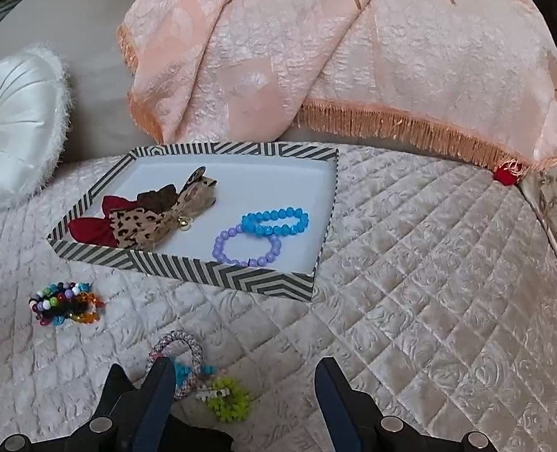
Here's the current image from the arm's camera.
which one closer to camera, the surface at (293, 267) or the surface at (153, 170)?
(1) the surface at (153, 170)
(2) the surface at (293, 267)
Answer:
(2)
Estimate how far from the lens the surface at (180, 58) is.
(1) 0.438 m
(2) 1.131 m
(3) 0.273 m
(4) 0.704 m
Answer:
(1)
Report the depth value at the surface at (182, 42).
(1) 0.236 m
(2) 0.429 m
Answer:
(2)
